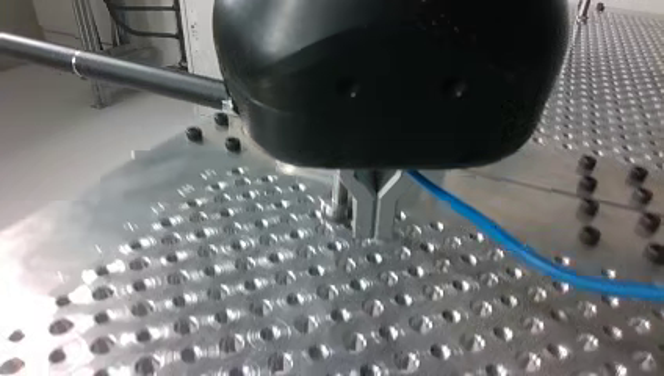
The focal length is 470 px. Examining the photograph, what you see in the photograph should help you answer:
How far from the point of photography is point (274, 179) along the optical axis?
27.6 cm

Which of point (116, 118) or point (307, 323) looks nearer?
point (307, 323)

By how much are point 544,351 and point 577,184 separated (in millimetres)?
146

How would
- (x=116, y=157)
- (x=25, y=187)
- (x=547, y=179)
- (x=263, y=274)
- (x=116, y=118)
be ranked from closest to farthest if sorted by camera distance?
(x=263, y=274) < (x=547, y=179) < (x=25, y=187) < (x=116, y=157) < (x=116, y=118)

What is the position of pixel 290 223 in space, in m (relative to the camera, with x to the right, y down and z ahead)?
(-0.023, 0.013, 0.241)

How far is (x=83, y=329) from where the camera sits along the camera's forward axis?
17.4 centimetres

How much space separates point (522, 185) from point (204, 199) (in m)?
0.184

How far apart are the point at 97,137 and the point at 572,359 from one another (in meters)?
1.928

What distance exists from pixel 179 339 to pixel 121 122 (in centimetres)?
194.3

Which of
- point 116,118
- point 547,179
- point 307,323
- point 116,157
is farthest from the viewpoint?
point 116,118

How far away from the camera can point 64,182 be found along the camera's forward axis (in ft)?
5.051

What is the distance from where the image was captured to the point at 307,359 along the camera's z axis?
16.8cm

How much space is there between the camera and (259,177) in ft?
0.907

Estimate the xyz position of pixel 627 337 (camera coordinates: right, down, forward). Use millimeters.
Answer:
(113, 54, 186)

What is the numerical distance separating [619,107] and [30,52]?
24.15 inches

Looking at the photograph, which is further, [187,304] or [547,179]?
[547,179]

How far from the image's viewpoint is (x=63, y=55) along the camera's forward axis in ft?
1.751

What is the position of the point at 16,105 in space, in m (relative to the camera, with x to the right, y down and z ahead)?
(-1.338, -0.388, 1.998)

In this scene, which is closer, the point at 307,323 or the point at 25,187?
the point at 307,323

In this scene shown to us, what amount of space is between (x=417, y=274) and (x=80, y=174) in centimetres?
162.7

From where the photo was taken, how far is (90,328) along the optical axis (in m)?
0.174

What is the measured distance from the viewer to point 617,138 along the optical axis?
349 mm

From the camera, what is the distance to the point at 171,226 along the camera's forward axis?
231 millimetres
